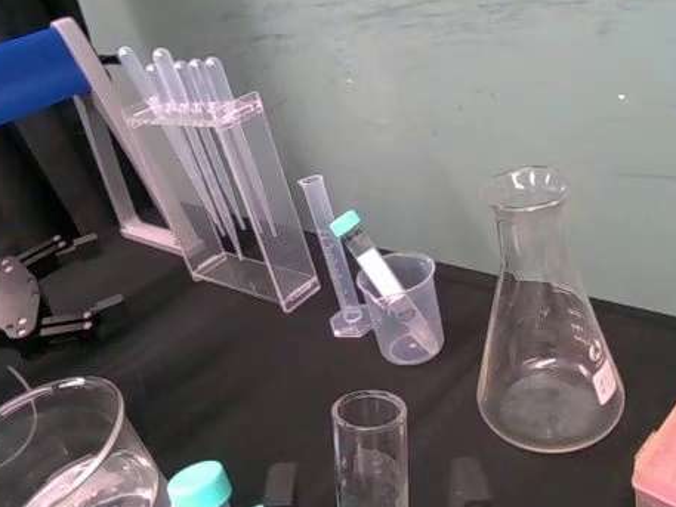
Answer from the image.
Need depth of pixel (71, 176) from the camera.
Answer: Its depth is about 0.906 metres.
How much distance separates the camera from pixel (485, 212)?
Answer: About 0.821 metres from the camera.
Of the two, pixel (216, 107) and pixel (672, 192), which is closest to the camera?
Answer: The closer one is pixel (216, 107).
Compute the depth of pixel (3, 269) in camera coordinates.
Answer: Roughly 0.433 metres.
What's the distance from my viewpoint to pixel (329, 367)?
Answer: About 0.448 metres.
